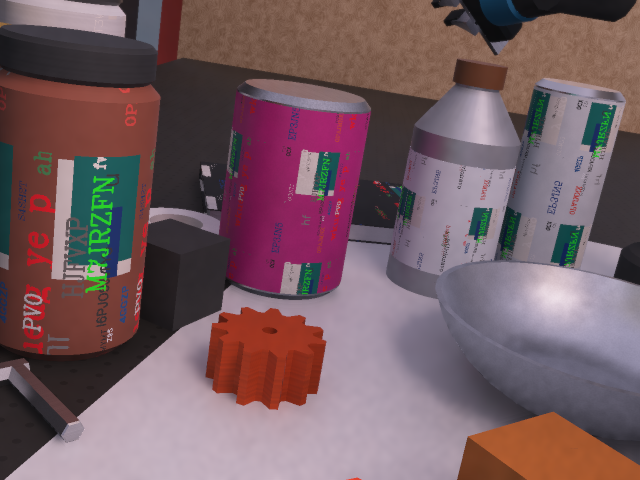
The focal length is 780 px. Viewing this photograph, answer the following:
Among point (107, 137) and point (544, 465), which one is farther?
point (107, 137)

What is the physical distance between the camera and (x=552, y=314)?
42.2cm

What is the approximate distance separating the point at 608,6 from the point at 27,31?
22.09 inches

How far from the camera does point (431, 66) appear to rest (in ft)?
4.979

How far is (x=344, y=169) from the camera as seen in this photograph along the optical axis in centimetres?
41.5

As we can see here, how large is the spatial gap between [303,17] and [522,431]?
1.355 meters

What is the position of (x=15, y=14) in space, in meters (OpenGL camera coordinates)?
(-0.164, 0.121, -0.421)

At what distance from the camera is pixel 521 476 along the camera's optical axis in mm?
221

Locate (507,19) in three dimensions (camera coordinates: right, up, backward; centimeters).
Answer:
(18.8, 22.1, -78.4)

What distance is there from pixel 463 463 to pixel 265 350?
0.102 meters

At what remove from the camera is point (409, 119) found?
120.5cm

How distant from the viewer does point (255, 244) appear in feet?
1.373

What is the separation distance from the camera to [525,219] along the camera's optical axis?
471mm

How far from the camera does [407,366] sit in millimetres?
374

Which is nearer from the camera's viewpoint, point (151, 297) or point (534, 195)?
point (151, 297)

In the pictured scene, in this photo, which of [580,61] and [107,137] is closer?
[107,137]

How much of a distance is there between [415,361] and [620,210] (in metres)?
0.504
